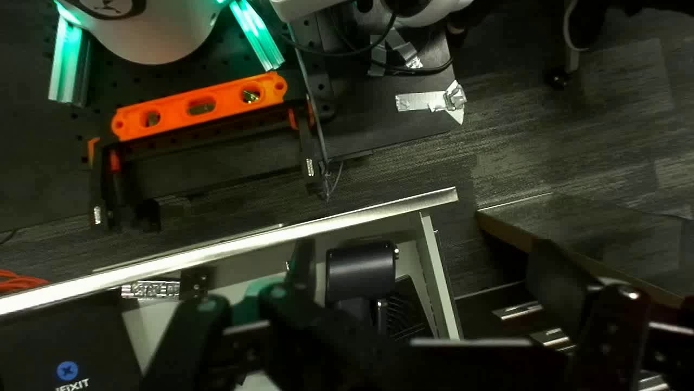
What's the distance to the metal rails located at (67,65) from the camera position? It's about 42.8 cm away.
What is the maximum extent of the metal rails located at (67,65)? Roughly 8.4 cm.
